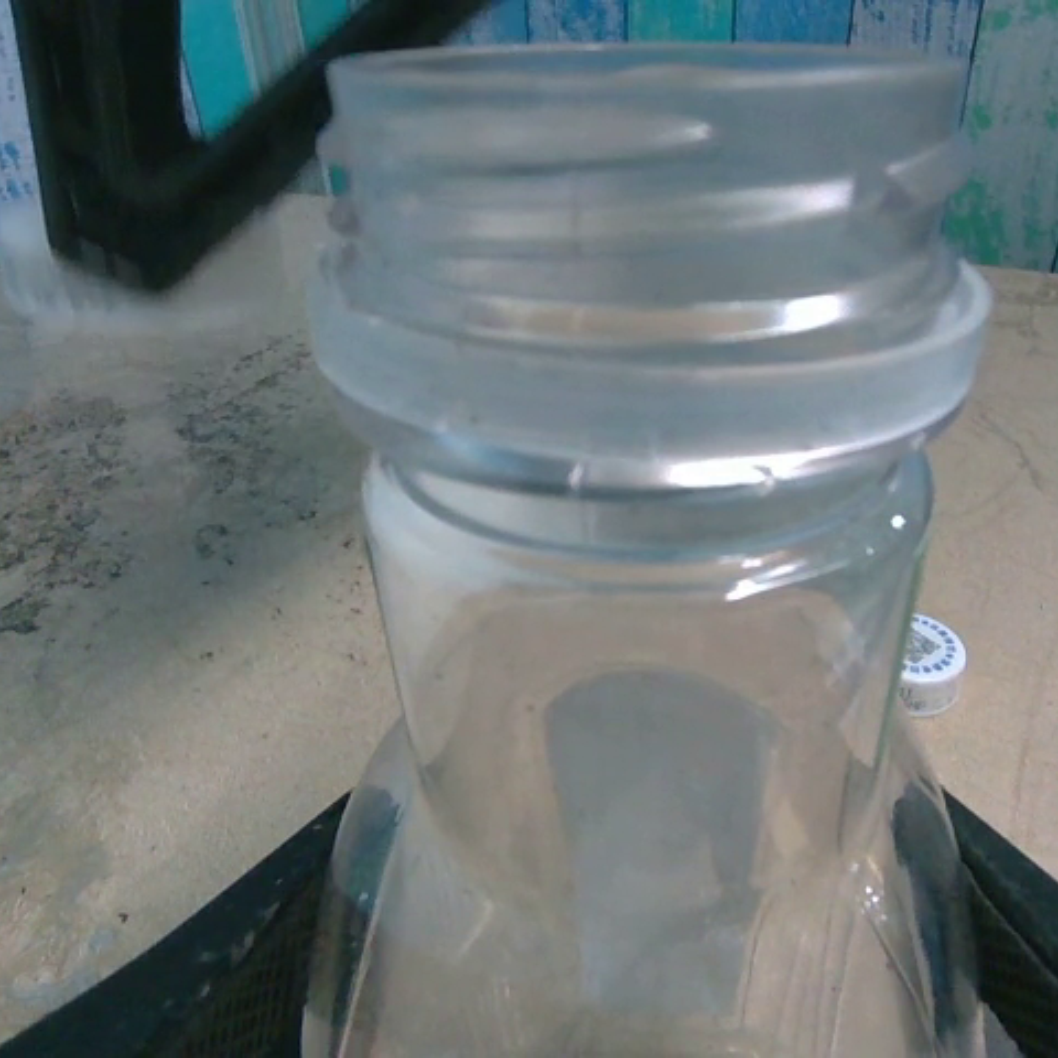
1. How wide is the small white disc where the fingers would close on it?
Somewhere near 14 millimeters.
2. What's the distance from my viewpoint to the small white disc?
The camera is 226 millimeters from the small white disc.
